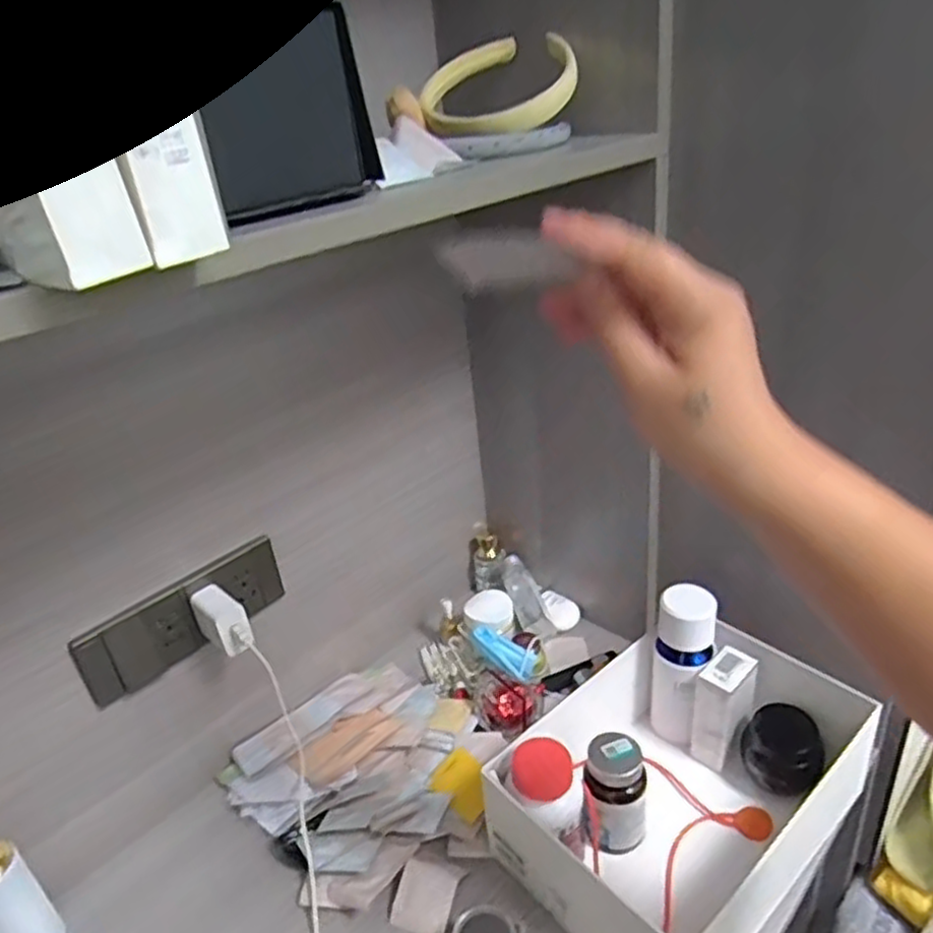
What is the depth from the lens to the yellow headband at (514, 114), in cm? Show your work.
Edge pixels: (419, 95), (578, 76)
Actual size parallel to the image plane ≈ 13.4 cm
Size in pixels = √((578 − 419)² + (95 − 76)²) = 160 px
Focal length ≈ 720 px
Depth = focal length × actual size ÷ size in pixels = 720 × 13.4 ÷ 160 = 60.3 cm
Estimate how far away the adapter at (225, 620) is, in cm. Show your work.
Edge pixels: (205, 586), (239, 654)
Actual size parallel to the image plane ≈ 7.2 cm
Size in pixels = √((239 − 205)² + (654 − 586)²) = 76 px
Depth = focal length × actual size ÷ size in pixels = 720 × 7.2 ÷ 76 = 68.2 cm
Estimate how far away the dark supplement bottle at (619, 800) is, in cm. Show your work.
Edge pixels: (605, 732), (631, 851)
Actual size parallel to the image plane ≈ 10.8 cm
Size in pixels = √((631 − 605)² + (851 − 732)²) = 122 px
Depth = focal length × actual size ÷ size in pixels = 720 × 10.8 ÷ 122 = 63.7 cm
